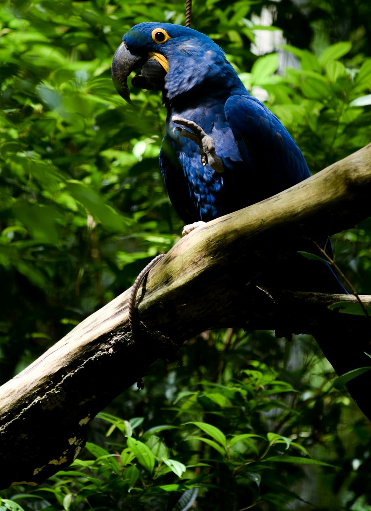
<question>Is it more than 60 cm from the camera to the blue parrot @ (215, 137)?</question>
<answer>Yes</answer>
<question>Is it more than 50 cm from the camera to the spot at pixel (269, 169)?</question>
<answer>Yes</answer>
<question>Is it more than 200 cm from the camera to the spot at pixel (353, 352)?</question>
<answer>No</answer>
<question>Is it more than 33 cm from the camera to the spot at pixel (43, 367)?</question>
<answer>Yes</answer>
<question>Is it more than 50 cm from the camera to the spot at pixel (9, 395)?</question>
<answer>Yes</answer>
